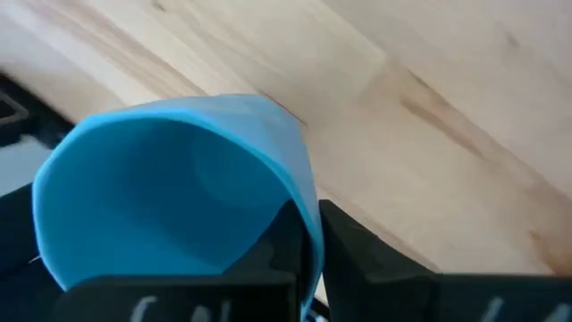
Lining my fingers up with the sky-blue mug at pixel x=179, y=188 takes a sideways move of 6.6 centimeters left.
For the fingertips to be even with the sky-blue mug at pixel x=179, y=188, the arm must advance 3.8 centimeters.
